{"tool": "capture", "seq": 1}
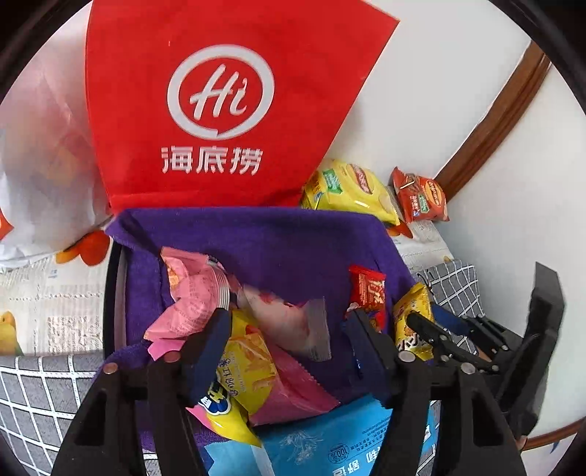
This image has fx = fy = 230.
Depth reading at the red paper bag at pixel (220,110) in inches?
5.7 inches
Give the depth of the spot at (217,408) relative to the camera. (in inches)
4.0 inches
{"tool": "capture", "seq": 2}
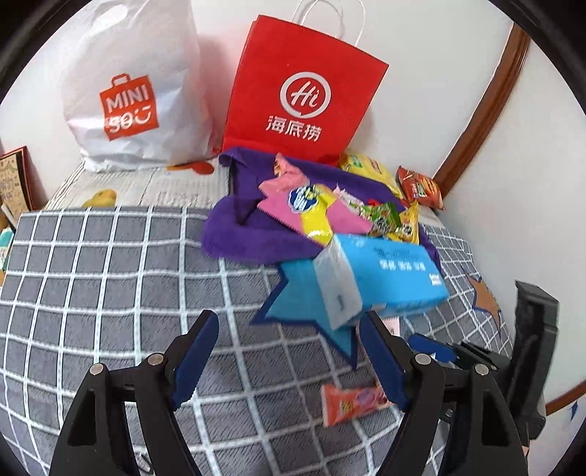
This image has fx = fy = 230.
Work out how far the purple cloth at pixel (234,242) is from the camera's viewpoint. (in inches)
8.5 inches
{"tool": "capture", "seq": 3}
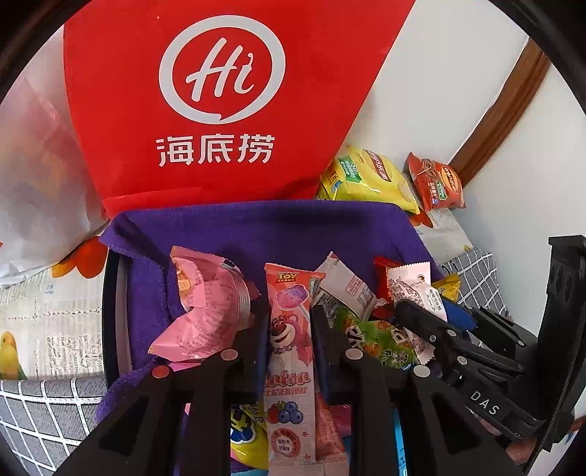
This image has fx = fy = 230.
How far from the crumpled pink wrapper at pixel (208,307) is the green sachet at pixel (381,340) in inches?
4.7 inches
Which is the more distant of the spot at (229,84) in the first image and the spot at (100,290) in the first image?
The spot at (100,290) in the first image
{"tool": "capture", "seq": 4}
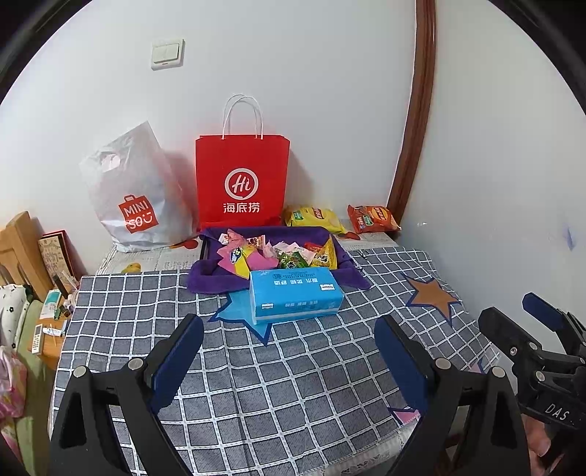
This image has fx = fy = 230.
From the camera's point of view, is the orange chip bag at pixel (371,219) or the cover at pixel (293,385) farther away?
The orange chip bag
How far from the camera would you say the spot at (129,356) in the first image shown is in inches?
5.0 inches
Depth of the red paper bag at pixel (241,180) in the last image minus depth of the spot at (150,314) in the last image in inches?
7.1 inches
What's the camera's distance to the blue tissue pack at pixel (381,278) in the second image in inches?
7.9 inches
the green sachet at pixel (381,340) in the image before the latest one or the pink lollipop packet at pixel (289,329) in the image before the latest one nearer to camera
The pink lollipop packet
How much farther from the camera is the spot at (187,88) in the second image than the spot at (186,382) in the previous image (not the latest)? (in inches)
6.1 inches
